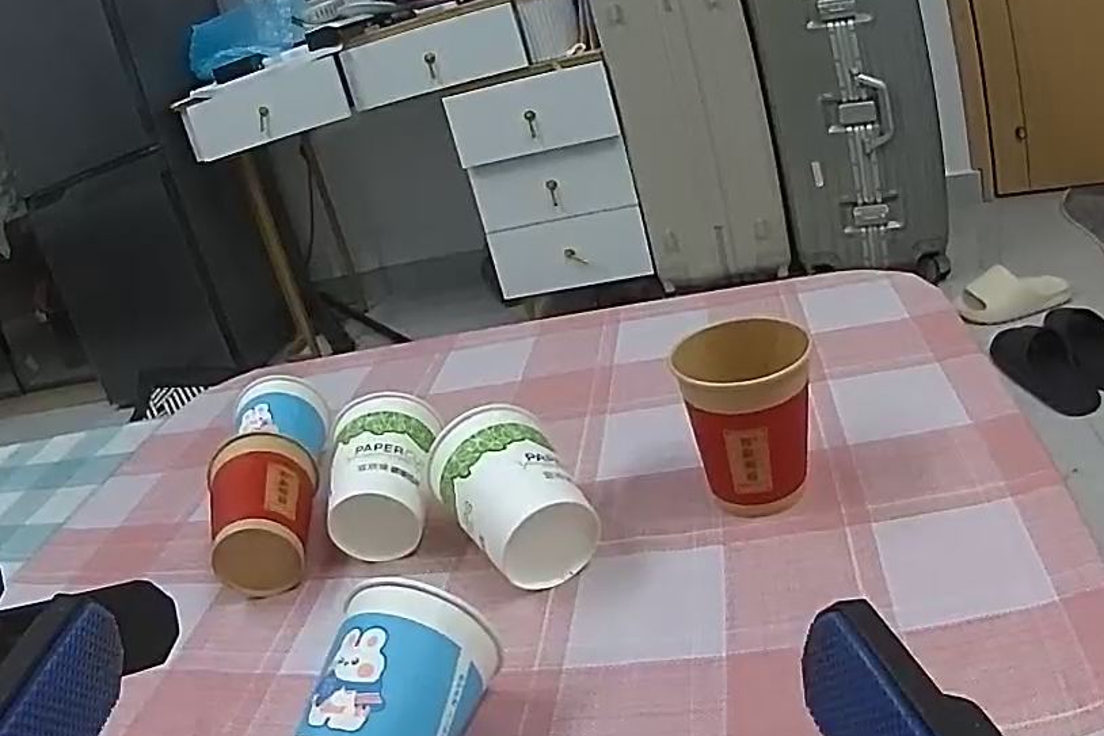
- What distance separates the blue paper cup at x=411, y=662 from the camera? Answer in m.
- 0.308 m
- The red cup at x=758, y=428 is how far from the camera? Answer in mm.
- 387 mm
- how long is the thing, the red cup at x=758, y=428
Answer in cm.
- 10.3 cm
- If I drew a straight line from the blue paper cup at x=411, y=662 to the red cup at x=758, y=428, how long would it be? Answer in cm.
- 20.0 cm
